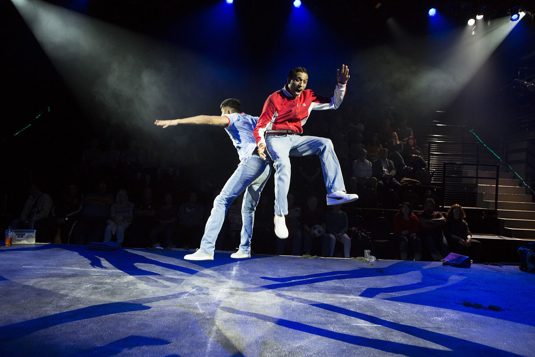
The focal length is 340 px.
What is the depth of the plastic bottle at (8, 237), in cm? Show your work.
Edge pixels: (9, 227), (9, 246)
Actual span ≈ 21.0 cm
Apparent span = 246 - 227 = 19 px
Depth = focal length × actual span / apparent span = 340 × 21.0 / 19 = 375.8 cm
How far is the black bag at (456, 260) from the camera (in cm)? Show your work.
Edge pixels: (442, 260), (470, 263)
Actual span ≈ 30.9 cm
Apparent span = √((470 - 442)² + (263 - 260)²) = 28 px
Depth = focal length × actual span / apparent span = 340 × 30.9 / 28 = 375.2 cm
